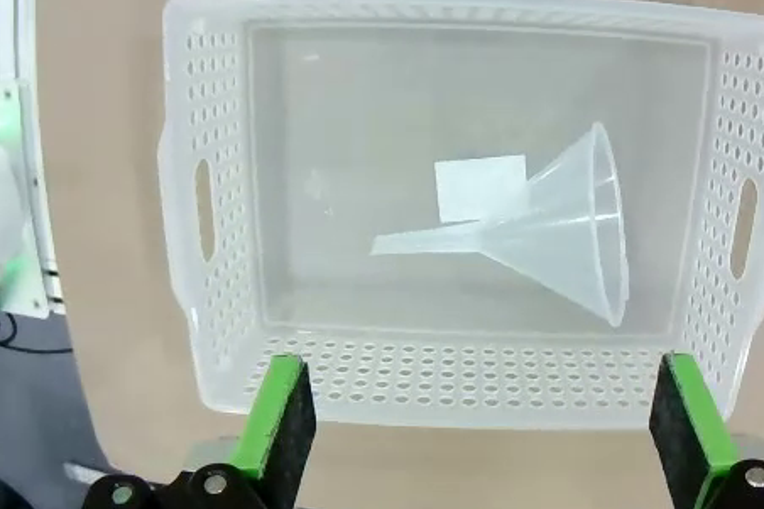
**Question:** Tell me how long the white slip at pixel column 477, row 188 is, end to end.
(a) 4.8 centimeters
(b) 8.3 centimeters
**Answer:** a

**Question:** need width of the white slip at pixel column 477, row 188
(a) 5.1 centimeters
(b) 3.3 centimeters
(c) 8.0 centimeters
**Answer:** b

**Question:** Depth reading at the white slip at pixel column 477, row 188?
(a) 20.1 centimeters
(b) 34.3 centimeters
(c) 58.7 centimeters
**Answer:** b

